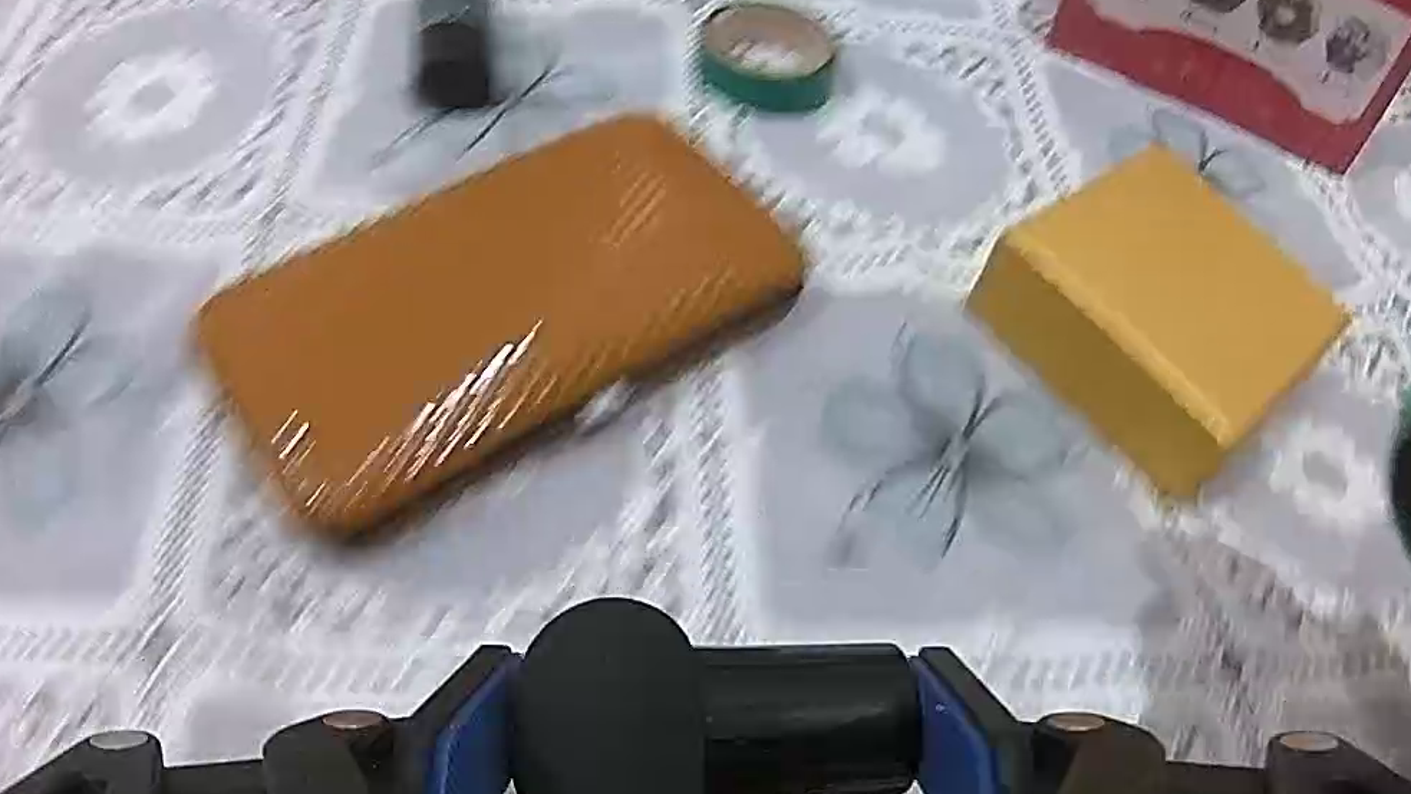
Operator: whats closer to the camera the yellow box or the dark cylinder
Answer in a sentence.
Robot: Of the yellow box and the dark cylinder, the lower depth value goes to the yellow box.
Operator: Give me the depth of the green tape roll. Answer in a sentence.
Robot: Measured from the camera, the green tape roll is 34 centimetres away.
Operator: Length of the straight line joining the dark cylinder at pixel (455, 25) and the yellow box at pixel (1159, 312)? Answer in a sentence.
Robot: The straight-line distance between the dark cylinder and the yellow box is 23 centimetres.
Operator: For a 2.1 centimetres opening, is the green tape roll narrow enough? Write 1 for yes and 0 for no.
Robot: 0
Operator: Length of the straight line joining the orange case at pixel (498, 326) and the green tape roll at pixel (771, 56)? Answer in a sentence.
Robot: The 3D distance between the orange case and the green tape roll comes to 15 centimetres.
Operator: Estimate depth: the orange case. Answer in a sentence.
Robot: The camera is separated from the orange case by 25 centimetres.
